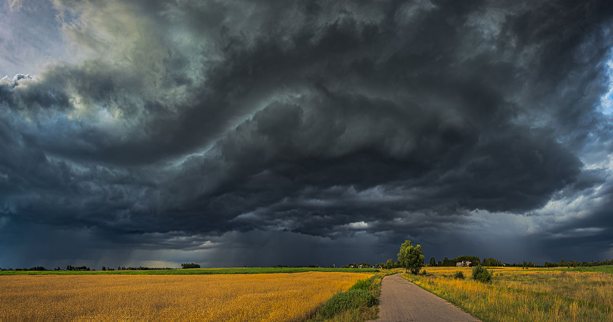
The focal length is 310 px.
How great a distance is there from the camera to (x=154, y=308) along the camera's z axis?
2075 centimetres

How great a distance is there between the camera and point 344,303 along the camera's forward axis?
18391mm

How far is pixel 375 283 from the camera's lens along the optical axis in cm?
3944

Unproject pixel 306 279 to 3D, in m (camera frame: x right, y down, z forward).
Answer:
(0.04, 19.94, 52.53)

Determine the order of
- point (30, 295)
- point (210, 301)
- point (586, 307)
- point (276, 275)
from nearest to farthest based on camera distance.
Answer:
point (586, 307) → point (210, 301) → point (30, 295) → point (276, 275)

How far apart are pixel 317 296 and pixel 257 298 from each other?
464cm

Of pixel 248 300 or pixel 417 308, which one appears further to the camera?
pixel 248 300

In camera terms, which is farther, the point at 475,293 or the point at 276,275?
the point at 276,275

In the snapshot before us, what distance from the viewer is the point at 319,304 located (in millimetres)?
20781

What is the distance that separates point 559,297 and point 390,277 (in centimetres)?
4775

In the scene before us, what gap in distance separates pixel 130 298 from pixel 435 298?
24643mm

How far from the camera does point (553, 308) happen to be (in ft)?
55.7

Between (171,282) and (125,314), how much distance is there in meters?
35.4

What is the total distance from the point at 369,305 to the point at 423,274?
59.5 metres

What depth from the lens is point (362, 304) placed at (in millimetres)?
18812

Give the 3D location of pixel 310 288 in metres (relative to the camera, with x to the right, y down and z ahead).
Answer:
(0.46, 13.54, 33.25)

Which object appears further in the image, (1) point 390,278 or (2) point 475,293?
(1) point 390,278

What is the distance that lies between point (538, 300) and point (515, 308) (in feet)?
16.4

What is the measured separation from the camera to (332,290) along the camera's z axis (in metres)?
31.3

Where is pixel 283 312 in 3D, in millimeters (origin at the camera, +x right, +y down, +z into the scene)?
(-1217, 7907, 16391)

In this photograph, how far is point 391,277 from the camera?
70.4 meters

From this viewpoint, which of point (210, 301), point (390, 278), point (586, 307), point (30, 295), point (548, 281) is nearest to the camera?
point (586, 307)

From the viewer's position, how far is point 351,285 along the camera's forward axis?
113 feet
